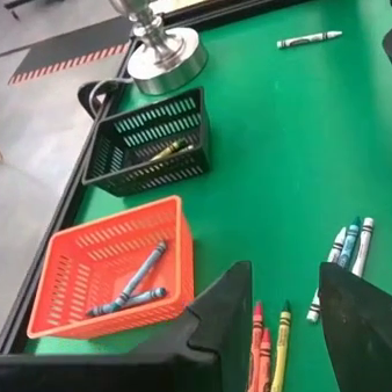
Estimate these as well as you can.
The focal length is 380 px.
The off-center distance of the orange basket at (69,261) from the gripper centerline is 208 mm left.
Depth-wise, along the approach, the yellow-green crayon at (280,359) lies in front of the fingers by 145 mm.
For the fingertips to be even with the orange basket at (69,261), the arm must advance 261 mm.
